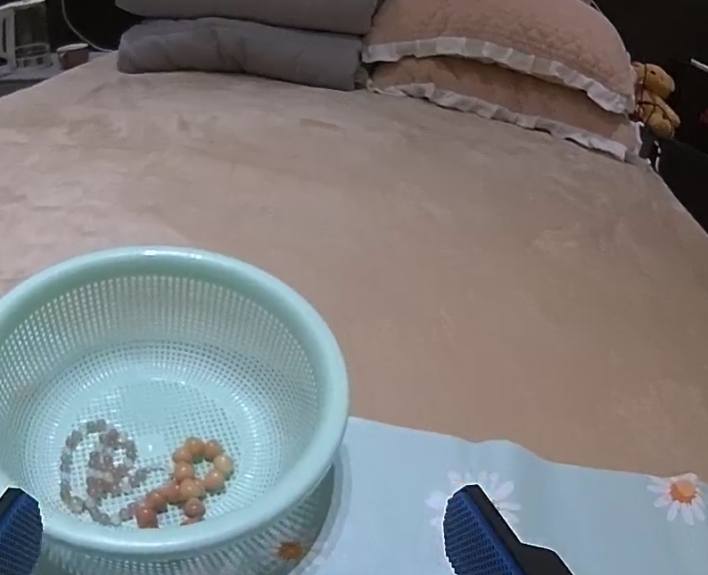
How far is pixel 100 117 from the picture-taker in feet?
2.767

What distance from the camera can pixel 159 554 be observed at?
0.615 ft

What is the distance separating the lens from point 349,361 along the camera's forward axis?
408 millimetres

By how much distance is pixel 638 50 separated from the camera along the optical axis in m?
1.379

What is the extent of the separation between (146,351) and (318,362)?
13.5cm

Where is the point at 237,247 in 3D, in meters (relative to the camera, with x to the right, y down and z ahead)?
(-0.111, -0.039, 0.519)

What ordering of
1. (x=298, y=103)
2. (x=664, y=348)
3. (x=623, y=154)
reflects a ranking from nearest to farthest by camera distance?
(x=664, y=348)
(x=298, y=103)
(x=623, y=154)

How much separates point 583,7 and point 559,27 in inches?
6.51

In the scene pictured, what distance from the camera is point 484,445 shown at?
347 millimetres

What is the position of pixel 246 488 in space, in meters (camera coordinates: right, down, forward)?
(-0.059, 0.115, 0.294)

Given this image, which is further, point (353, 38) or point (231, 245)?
point (353, 38)

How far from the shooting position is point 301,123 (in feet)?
2.983

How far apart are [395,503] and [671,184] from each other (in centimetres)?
134.3

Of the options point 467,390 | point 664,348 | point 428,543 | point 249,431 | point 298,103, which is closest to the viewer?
point 428,543

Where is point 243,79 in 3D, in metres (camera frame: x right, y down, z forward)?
(-0.232, -0.480, 1.179)

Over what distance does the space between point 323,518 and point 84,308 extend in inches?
7.76

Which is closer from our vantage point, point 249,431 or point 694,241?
point 249,431

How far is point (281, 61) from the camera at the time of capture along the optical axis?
1.182 metres

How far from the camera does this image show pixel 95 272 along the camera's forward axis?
31.4 centimetres

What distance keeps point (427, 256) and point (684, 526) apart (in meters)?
0.361

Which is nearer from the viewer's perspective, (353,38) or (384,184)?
(384,184)

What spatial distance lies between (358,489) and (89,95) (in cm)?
99.1

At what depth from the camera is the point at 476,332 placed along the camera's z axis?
46.7cm
